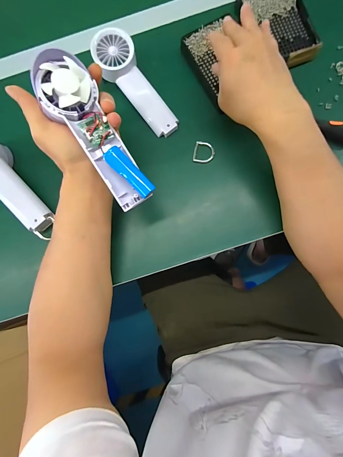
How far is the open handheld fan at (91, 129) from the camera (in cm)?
25.5
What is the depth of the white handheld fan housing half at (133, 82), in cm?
36.3
